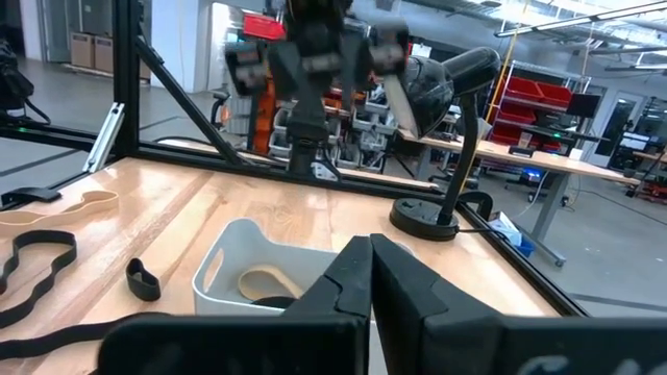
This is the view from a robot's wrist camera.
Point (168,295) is 0.0 cm above the table.
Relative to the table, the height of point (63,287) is 0.0 cm.
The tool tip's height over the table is 19.9 cm.
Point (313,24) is 28.0 cm above the table.
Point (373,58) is 26.2 cm above the table.
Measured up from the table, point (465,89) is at 25.0 cm.
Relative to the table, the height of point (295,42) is 26.0 cm.
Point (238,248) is 5.6 cm above the table.
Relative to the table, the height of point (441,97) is 23.3 cm.
